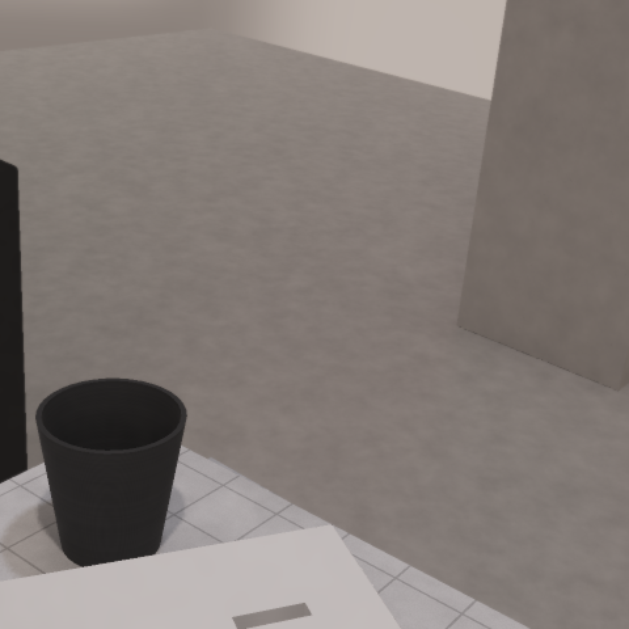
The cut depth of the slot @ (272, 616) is 0.7 centimeters.
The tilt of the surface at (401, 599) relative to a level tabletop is 0°.
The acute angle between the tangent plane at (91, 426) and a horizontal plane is 81°.
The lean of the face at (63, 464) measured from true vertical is 8°.
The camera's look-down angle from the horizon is 25°.
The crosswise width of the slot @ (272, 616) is 0.8 centimeters.
